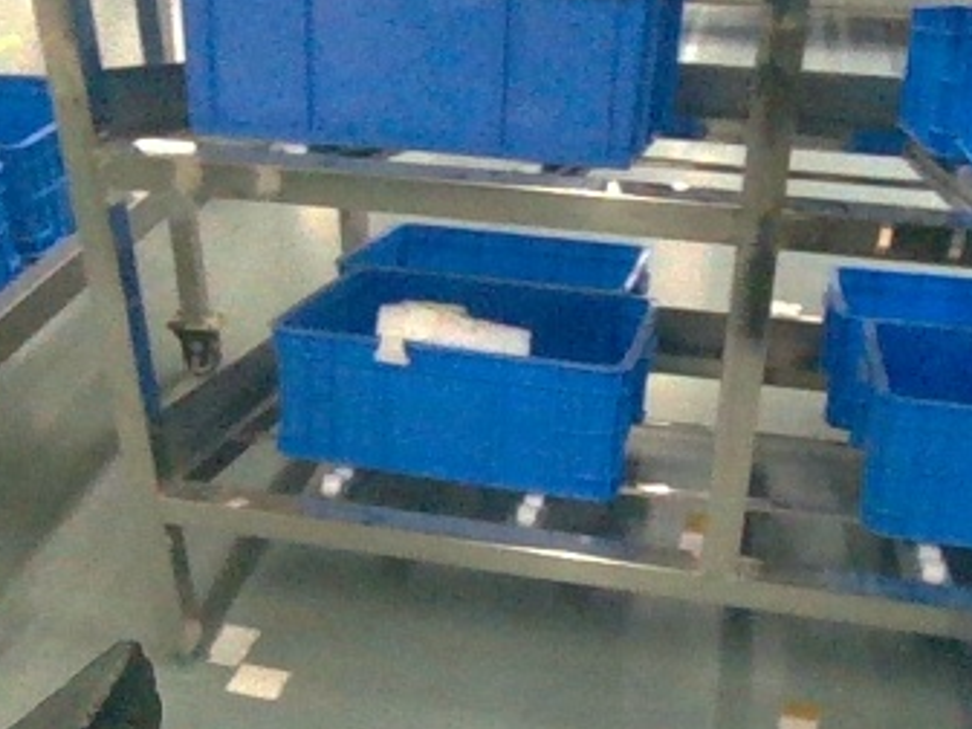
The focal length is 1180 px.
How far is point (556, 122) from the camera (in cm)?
107.8
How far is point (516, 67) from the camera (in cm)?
106.7
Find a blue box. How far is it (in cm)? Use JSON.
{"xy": [527, 67], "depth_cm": 106.5}
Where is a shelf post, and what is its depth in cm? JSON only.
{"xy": [727, 516], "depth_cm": 119.1}
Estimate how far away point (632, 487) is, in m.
1.440
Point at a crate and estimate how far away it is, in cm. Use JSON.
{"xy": [539, 423], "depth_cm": 131.8}
